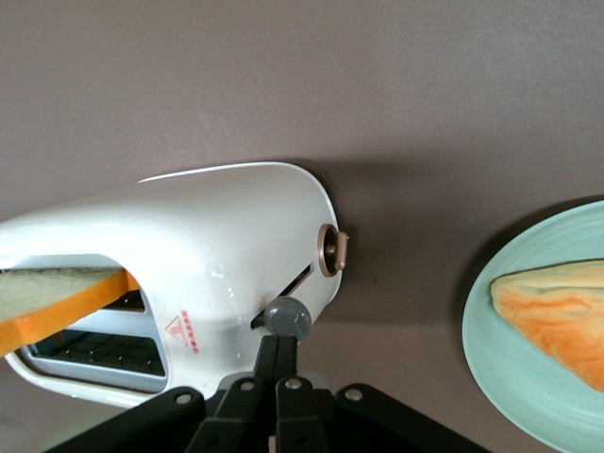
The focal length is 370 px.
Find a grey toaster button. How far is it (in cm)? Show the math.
Position in the image: (288, 318)
Edge pixels: (264, 310), (311, 323)
Apparent size = √((311 - 264)² + (323 - 310)²) = 49 px
Actual size ≈ 2.4 cm
Depth = focal length · actual size / apparent size = 370 · 2.4 / 49 = 18.1 cm
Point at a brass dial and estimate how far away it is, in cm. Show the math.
Position in the image: (332, 251)
Edge pixels: (332, 226), (332, 276)
Apparent size = 276 - 226 = 50 px
Actual size ≈ 3.8 cm
Depth = focal length · actual size / apparent size = 370 · 3.8 / 50 = 28.1 cm
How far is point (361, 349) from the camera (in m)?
0.34
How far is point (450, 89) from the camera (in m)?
0.25
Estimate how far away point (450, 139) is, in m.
0.26
